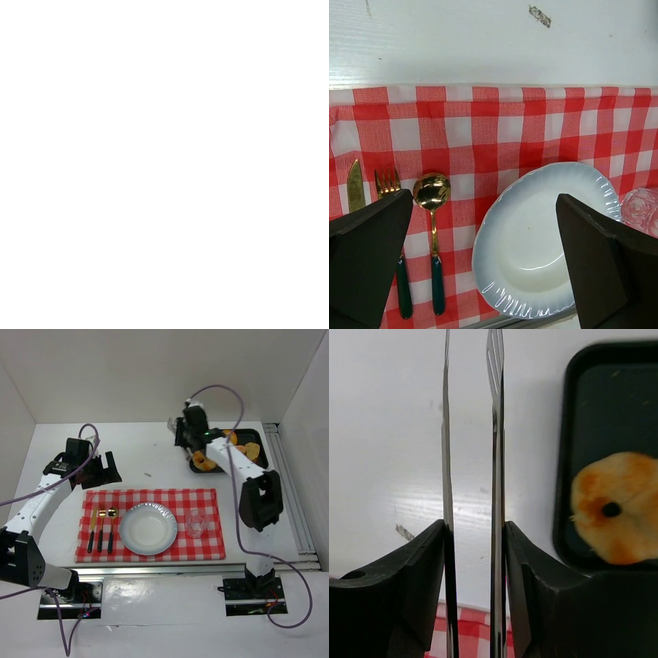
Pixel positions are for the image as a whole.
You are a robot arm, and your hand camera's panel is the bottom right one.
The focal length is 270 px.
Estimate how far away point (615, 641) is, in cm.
2.9
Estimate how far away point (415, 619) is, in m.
0.09
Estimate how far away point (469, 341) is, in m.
0.33
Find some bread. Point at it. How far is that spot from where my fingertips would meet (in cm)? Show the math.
Where the fingertips would meet: at (474, 526), depth ~ 14.9 cm
Bread: at (633, 506), depth ~ 24.7 cm
Forward = object depth - fingertip depth = 24.7 - 14.9 = 9.8 cm
Right of the fingertips ~ 14.3 cm
Down from the fingertips ~ -0.6 cm
Straight-line distance = sqrt(forward**2 + right**2 + down**2) = sqrt(9.8**2 + 14.3**2 + (-0.6)**2) = 17.3 cm
